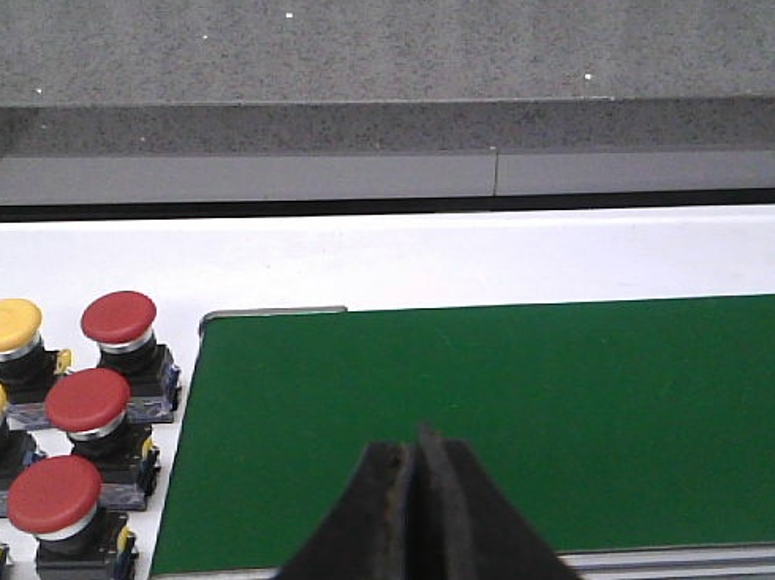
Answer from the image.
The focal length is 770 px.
For the red button at (56, 492), the width is 3.7 centimetres.
Between the red button at (56, 492) and the yellow button at (3, 326), the lens is nearest to the red button.
The camera sees the green conveyor belt at (717, 419) at a depth of 36.1 centimetres.
